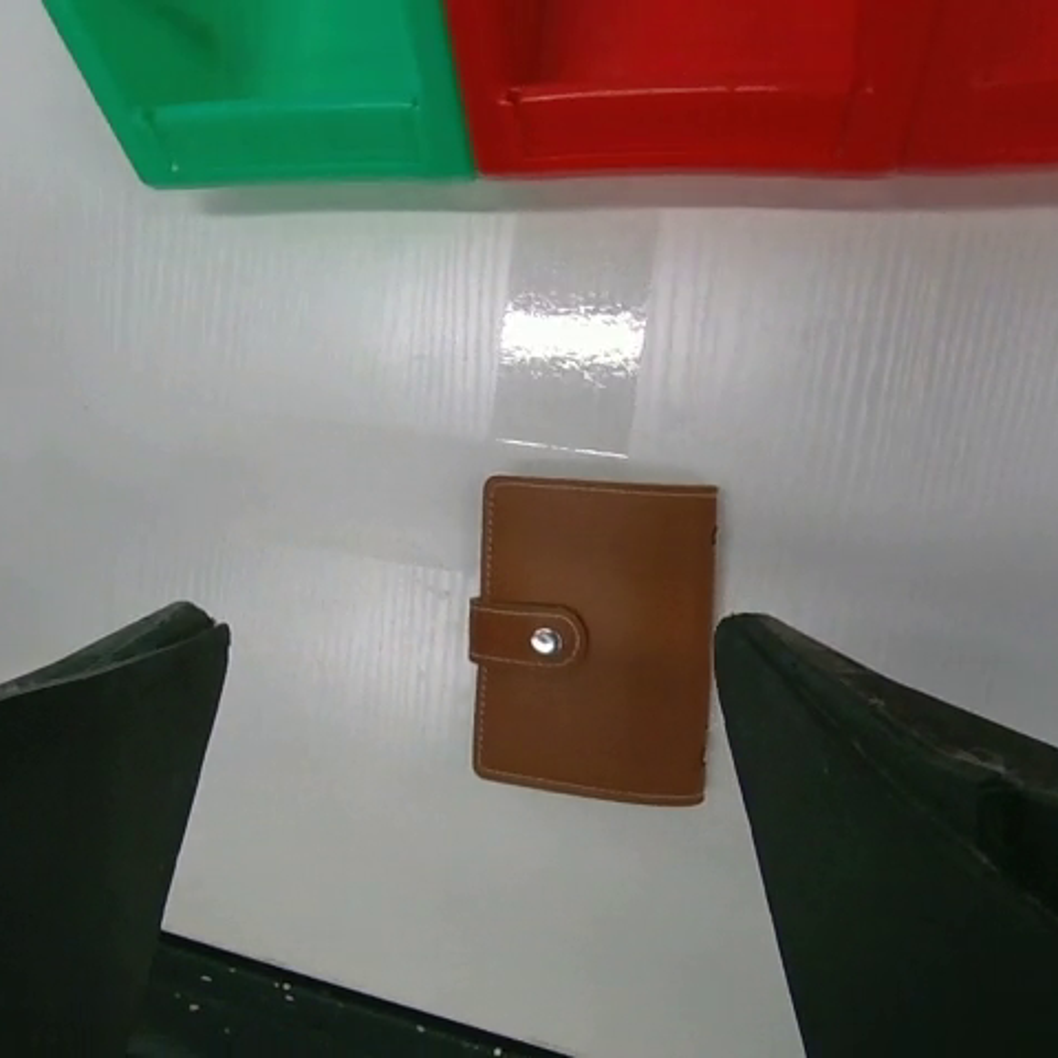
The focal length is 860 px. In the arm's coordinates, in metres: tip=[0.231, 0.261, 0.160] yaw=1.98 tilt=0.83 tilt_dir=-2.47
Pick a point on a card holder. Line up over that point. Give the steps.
Card holder: pixel (596, 640)
Spot straight below the gripper: (590, 556)
Offset right in the image ≈ 0.002 m
Offset up in the image ≈ -0.027 m
Image right, in the arm's axes = (cos(yaw), sin(yaw)) = (cos(1.98), sin(1.98)) = (-0.398, 0.917)
Image up, in the arm's axes = (-sin(yaw), cos(yaw)) = (-0.917, -0.398)
Move = offset right * image right + offset up * image up = 0.002 * (-0.398, 0.917) + (-0.027) * (-0.917, -0.398) = (0.024, 0.013) m
Target = tip + move = (0.231, 0.261) + (0.024, 0.013) = (0.255, 0.274) m
Distance to move = sqrt(0.024^2 + 0.013^2) = 0.027 m
Lined up to begin with (within 0.02 m)? 0.027 >= 0.02, so no
